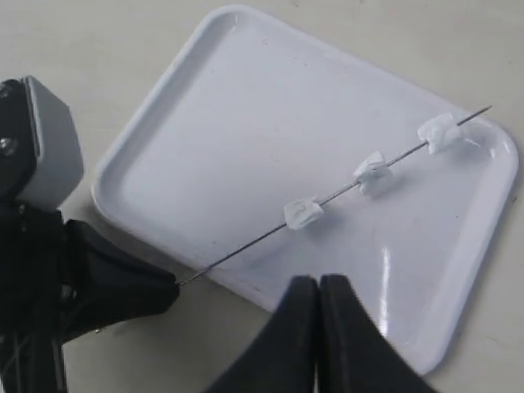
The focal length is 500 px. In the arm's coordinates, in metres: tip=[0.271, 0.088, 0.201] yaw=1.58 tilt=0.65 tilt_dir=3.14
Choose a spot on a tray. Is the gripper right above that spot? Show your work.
Tray: pixel (260, 118)
Spot straight below the gripper: (311, 325)
Offset right in the image ≈ -0.041 m
Offset up in the image ≈ 0.149 m
Image right, in the arm's axes = (cos(yaw), sin(yaw)) = (cos(1.58), sin(1.58)) = (-0.009, 1.000)
Image up, in the arm's axes = (-sin(yaw), cos(yaw)) = (-1.000, -0.009)
Move = offset right * image right + offset up * image up = -0.041 * (-0.009, 1.000) + 0.149 * (-1.000, -0.009) = (-0.149, -0.042) m
Goal = tip + move = (0.271, 0.088) + (-0.149, -0.042) = (0.122, 0.046) m
Distance to move = sqrt((-0.149)^2 + (-0.042)^2) = 0.155 m
Lined up (within 0.02 m)? 0.155 >= 0.02, so no
